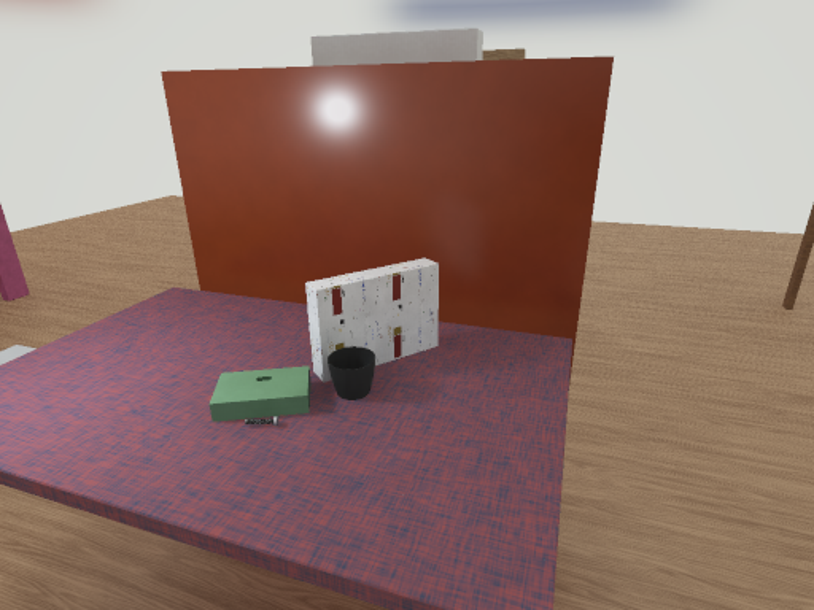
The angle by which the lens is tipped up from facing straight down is 68 degrees.
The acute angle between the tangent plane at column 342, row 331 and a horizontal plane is 90 degrees.
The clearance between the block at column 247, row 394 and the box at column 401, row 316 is 2 cm.
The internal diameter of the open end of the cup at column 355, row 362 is 8 cm.
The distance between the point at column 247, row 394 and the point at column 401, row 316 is 31 cm.
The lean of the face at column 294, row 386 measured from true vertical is 90 degrees.
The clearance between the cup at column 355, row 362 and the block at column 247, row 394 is 4 cm.
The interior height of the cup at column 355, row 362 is 6 cm.
